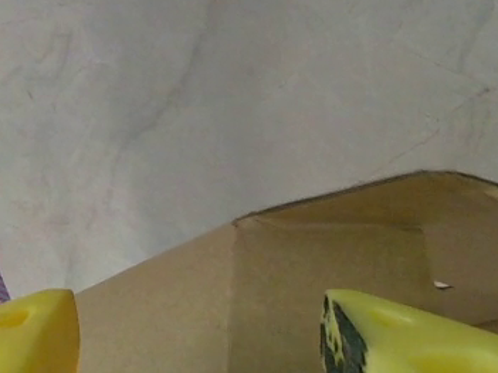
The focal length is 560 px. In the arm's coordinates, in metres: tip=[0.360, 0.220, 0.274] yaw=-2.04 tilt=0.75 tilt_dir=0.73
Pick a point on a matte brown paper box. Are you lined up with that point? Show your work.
Matte brown paper box: at (200, 339)
Going straight down, the gripper lands at: (291, 254)
Offset right in the picture ≈ -0.012 m
Offset up in the picture ≈ -0.017 m
Picture right, in the arm's axes = (cos(yaw), sin(yaw)) = (cos(-2.04), sin(-2.04)) = (-0.452, -0.892)
Picture up, in the arm's axes = (-sin(yaw), cos(yaw)) = (0.892, -0.452)
Move = offset right * picture right + offset up * picture up = -0.012 * (-0.452, -0.892) + (-0.017) * (0.892, -0.452) = (-0.010, 0.018) m
Target = tip + move = (0.360, 0.220) + (-0.010, 0.018) = (0.350, 0.238) m
Distance to move = sqrt((-0.010)^2 + 0.018^2) = 0.021 m
Lined up (within 0.02 m)? 0.021 >= 0.02, so no
